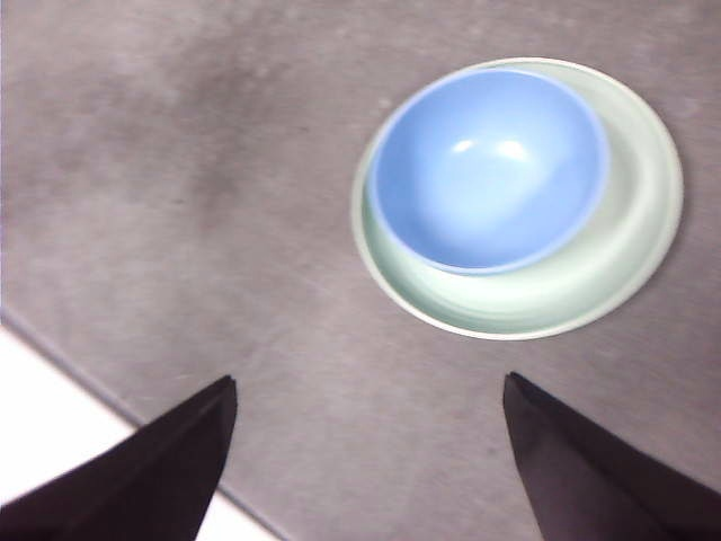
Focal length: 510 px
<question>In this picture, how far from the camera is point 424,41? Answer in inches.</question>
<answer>around 16.5 in</answer>
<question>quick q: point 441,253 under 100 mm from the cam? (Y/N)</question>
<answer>N</answer>
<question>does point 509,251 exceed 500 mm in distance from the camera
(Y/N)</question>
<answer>N</answer>
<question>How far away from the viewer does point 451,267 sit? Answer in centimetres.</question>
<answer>around 31.0 cm</answer>
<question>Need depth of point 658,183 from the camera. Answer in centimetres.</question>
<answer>around 31.5 cm</answer>
